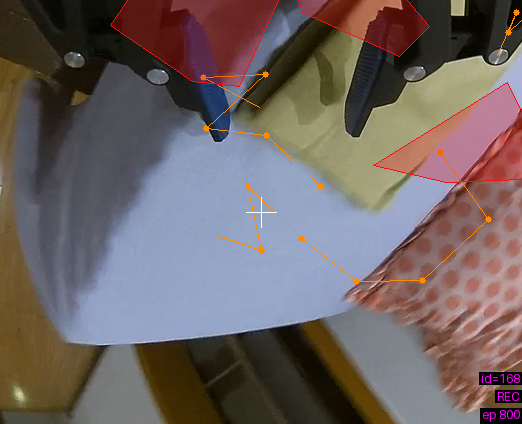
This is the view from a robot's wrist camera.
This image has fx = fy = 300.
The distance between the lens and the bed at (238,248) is 0.195 m.
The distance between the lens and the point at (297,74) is 0.109 m.
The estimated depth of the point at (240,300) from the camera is 0.258 m.
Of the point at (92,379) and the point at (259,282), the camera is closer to the point at (259,282).
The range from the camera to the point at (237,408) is 1.140 m.
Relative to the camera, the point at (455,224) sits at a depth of 0.374 m.
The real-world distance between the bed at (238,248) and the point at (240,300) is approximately 0.084 m.
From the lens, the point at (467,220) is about 0.363 m away.
